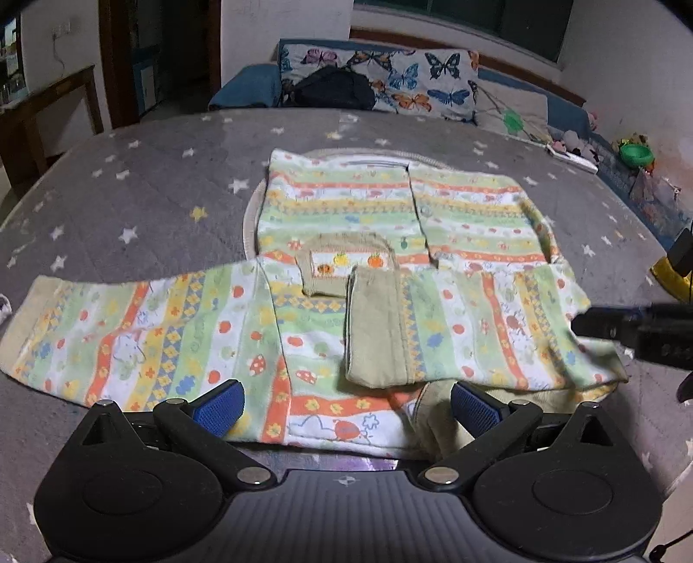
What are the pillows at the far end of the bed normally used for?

Resting the head on

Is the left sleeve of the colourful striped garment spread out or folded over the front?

The left sleeve is spread out to the side.

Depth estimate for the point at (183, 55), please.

From where the picture was taken, the point at (183, 55) is about 91.0 inches away.

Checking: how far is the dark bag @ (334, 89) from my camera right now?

Seen from the camera, the dark bag @ (334, 89) lies at a depth of 49.8 inches.

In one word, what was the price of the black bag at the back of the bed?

Unknown

